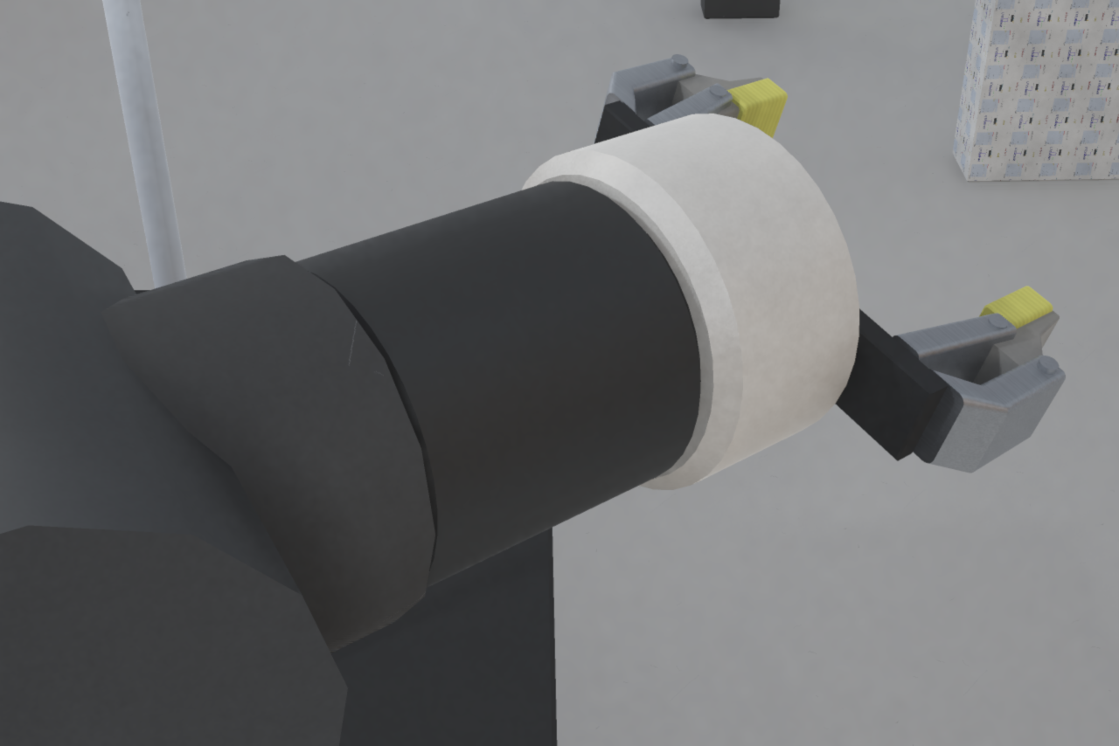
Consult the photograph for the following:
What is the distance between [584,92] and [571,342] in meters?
2.337

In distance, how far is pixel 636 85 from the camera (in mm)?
387

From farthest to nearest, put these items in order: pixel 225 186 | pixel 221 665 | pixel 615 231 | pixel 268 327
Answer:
1. pixel 225 186
2. pixel 615 231
3. pixel 268 327
4. pixel 221 665

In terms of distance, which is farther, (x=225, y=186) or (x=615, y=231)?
(x=225, y=186)

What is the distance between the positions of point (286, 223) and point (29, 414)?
202.5 cm

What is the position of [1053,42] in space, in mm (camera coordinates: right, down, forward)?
(701, -469, 2167)

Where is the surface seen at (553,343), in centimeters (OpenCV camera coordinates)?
(-0.1, -0.5, 28.4)

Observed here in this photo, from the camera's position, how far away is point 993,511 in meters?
1.655

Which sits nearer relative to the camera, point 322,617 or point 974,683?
point 322,617

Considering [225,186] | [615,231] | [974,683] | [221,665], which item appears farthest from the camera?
[225,186]

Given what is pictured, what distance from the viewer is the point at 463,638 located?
60.4cm

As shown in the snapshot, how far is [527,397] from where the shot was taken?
280 millimetres

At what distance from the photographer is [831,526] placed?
1636 mm

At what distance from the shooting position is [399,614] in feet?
0.936

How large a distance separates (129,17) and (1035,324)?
25.6cm

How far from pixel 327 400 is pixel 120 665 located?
6.1cm

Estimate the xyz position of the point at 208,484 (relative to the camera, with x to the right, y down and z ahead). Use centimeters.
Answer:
(-5.2, 1.7, 22.7)

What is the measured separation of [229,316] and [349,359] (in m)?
0.021

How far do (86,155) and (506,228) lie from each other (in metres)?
2.240

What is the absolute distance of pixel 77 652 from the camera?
20.5 centimetres

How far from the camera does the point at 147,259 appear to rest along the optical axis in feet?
6.951

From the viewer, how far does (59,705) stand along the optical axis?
0.208 m
